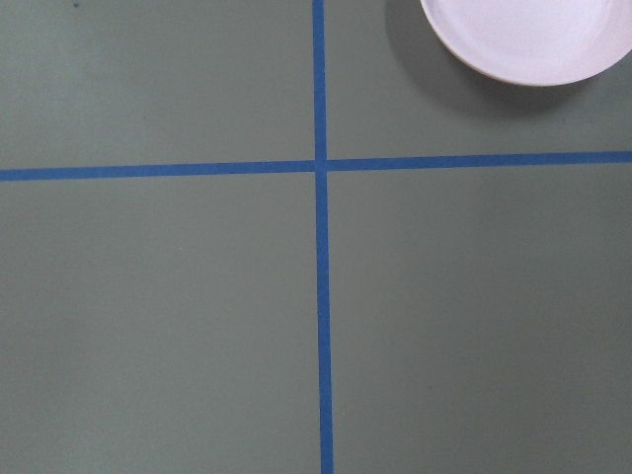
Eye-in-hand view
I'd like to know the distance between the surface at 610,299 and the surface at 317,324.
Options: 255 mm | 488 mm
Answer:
255 mm
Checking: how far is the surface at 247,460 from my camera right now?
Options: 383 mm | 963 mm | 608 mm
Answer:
383 mm
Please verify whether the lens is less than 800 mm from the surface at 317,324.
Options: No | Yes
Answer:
Yes
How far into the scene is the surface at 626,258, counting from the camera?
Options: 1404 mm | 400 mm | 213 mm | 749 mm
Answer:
400 mm
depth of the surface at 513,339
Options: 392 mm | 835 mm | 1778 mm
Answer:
392 mm
